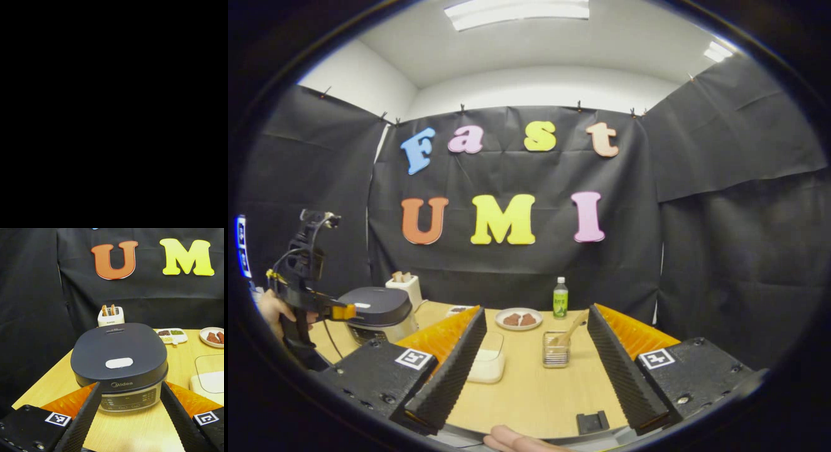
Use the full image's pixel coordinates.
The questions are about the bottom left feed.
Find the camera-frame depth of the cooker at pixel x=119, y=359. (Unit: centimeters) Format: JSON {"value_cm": 26.2}
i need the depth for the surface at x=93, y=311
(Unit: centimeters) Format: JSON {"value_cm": 89.4}
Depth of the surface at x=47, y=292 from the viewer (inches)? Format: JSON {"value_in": 29.9}
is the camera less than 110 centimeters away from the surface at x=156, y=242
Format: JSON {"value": true}
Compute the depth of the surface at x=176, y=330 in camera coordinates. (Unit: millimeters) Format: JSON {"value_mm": 674}
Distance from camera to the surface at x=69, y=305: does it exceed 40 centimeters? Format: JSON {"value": true}
